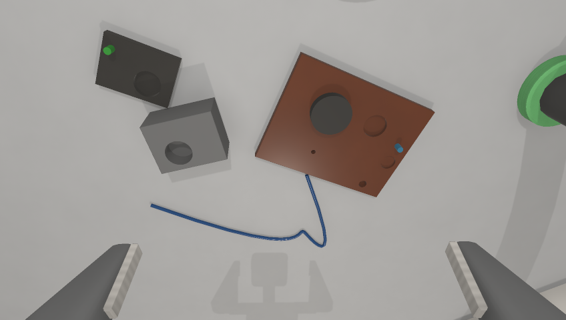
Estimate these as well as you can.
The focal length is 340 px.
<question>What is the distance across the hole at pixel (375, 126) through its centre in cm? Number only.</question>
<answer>3.1</answer>
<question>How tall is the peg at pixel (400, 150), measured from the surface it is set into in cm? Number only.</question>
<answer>1.1</answer>
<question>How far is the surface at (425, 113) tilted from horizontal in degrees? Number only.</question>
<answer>1</answer>
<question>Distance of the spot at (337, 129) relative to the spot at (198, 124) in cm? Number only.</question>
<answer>16.8</answer>
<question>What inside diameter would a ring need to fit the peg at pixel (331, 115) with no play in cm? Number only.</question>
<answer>5.1</answer>
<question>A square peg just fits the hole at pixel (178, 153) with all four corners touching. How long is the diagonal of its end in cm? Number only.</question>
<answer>3.2</answer>
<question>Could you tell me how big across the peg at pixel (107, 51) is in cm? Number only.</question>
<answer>0.8</answer>
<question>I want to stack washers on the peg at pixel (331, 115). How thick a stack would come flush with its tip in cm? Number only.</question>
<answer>1.2</answer>
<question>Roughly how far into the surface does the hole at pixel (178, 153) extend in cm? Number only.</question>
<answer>2.0</answer>
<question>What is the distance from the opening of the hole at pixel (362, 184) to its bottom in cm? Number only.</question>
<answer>0.7</answer>
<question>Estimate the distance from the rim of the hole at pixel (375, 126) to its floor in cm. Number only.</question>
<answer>0.5</answer>
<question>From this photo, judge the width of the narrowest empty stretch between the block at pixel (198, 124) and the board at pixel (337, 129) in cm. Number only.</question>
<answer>3.7</answer>
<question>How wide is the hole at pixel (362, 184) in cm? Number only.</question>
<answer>1.1</answer>
